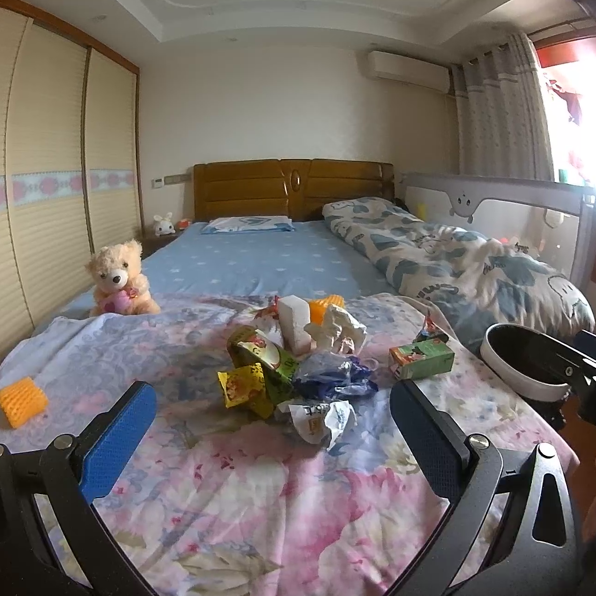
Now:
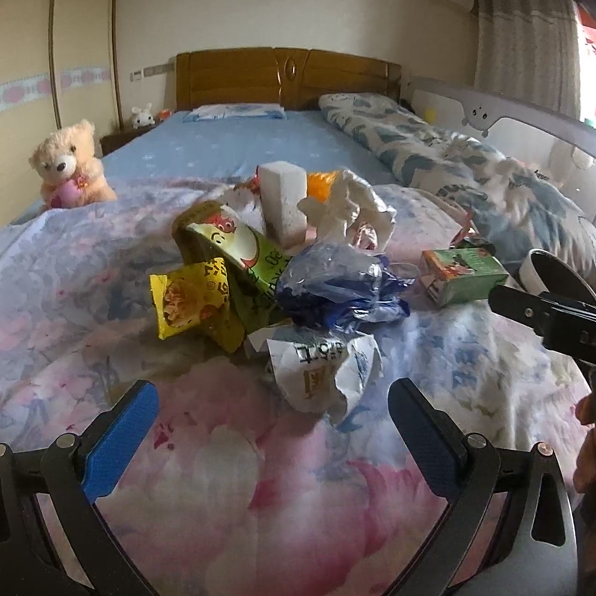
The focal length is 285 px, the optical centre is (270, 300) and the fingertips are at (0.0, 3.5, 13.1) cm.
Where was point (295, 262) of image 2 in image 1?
[302, 364]
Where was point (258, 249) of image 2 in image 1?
[280, 357]
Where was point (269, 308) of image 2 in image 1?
[288, 392]
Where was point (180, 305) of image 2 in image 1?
[236, 389]
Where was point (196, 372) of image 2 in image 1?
[244, 429]
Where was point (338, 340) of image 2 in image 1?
[327, 404]
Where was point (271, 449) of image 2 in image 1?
[292, 465]
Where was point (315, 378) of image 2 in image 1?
[314, 423]
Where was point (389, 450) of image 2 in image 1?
[363, 464]
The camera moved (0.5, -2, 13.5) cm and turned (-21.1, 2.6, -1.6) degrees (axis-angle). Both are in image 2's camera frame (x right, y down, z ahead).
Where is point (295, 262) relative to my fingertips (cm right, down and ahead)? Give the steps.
Same point in image 1: (302, 364)
Lens distortion: small
With the camera's turn undone = (302, 364) rotated by (21.1, -2.6, 1.6) degrees = (288, 258)
Shift in x = 288 − 295 = -7 px, too small to triangulate
Depth by eye ≈ 16.5 cm
Right of the camera = (x − centre x) × depth / focal length = (295 − 270) × 16.5 / 285 = 1.4 cm
Down from the camera = (y − centre y) × depth / focal length = (262 − 300) × 16.5 / 285 = -2.2 cm
Offset = (right, down, depth) − fingertips = (1.4, -2.2, 16.5) − (0.0, 3.5, 13.1) = (1.4, -5.7, 3.4) cm
Between the fingers? no
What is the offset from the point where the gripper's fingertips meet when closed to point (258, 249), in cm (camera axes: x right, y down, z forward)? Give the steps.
Same point in image 1: (280, 357)
Lens distortion: small
With the camera's turn undone = (280, 357) rotated by (21.1, -2.6, 1.6) degrees = (267, 251)
Shift in x = 267 − 258 = 9 px, too small to triangulate
Depth by eye ≈ 21.6 cm
Right of the camera = (x − centre x) × depth / focal length = (258 − 270) × 21.6 / 285 = -0.9 cm
Down from the camera = (y − centre y) × depth / focal length = (249 − 300) × 21.6 / 285 = -3.9 cm
Offset = (right, down, depth) − fingertips = (-0.9, -3.9, 21.6) − (0.0, 3.5, 13.1) = (-0.9, -7.4, 8.5) cm
Between the fingers? no
